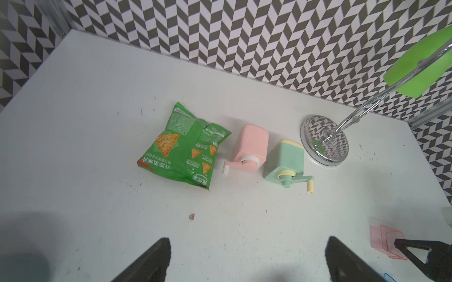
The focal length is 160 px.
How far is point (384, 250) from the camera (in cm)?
36.6
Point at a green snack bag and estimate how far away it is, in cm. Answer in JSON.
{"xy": [183, 146], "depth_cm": 29.6}
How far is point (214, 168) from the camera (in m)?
0.341
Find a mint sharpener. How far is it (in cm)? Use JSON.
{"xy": [285, 161], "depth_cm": 29.6}
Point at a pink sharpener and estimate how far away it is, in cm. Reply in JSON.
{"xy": [252, 143], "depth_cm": 29.8}
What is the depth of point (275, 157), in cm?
31.7
